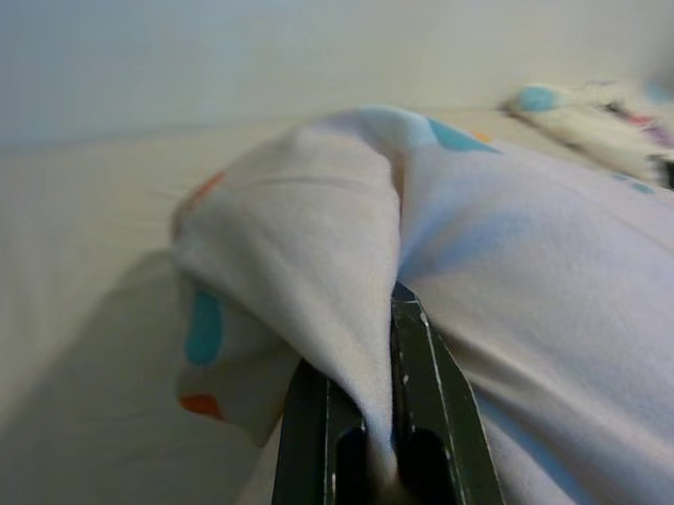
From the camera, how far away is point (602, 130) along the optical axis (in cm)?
98.5

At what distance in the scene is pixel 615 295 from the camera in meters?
0.090

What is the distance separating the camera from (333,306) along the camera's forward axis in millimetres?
76

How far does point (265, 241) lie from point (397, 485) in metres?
0.053

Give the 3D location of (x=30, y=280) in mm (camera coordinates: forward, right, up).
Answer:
(509, -359, -33)

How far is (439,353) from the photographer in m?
0.076

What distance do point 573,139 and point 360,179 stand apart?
3.497 ft

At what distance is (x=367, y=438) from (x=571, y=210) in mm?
79

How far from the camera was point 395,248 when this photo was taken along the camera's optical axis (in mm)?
100

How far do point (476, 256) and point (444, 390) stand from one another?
0.044m

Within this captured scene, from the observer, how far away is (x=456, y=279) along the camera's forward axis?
0.102 meters

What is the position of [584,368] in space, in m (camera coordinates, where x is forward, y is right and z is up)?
(0.079, 0.045, -0.021)

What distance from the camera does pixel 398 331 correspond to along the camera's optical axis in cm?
7.9

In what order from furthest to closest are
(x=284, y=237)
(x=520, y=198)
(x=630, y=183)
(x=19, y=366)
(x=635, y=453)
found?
(x=19, y=366) → (x=630, y=183) → (x=520, y=198) → (x=284, y=237) → (x=635, y=453)

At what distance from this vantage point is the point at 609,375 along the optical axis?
0.253ft

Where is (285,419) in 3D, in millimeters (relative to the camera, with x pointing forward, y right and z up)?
(66, -8, -25)

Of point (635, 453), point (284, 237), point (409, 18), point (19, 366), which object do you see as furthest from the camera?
point (409, 18)

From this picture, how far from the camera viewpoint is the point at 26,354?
1.443ft

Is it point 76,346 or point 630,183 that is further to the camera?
point 76,346

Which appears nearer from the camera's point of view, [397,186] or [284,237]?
[284,237]

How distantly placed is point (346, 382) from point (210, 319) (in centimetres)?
5.3
